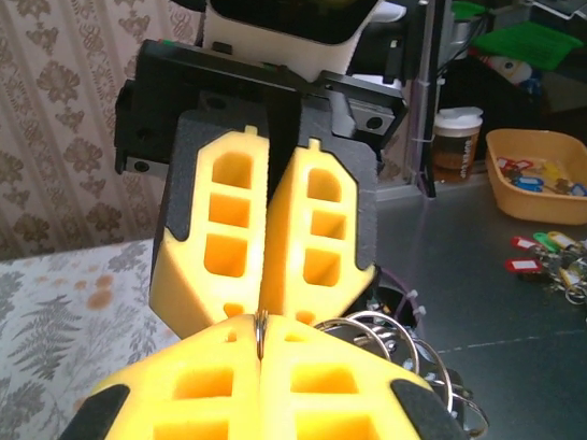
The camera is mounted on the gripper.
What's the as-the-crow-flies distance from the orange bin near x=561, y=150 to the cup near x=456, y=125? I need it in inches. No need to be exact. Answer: 10 inches.
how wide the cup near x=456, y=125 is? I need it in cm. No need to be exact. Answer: 8 centimeters.
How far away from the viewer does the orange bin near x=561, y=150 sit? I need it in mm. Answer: 821 millimeters.
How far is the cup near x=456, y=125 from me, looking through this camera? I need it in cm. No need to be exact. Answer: 77 centimeters.
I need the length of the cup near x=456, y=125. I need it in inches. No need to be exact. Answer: 6 inches.
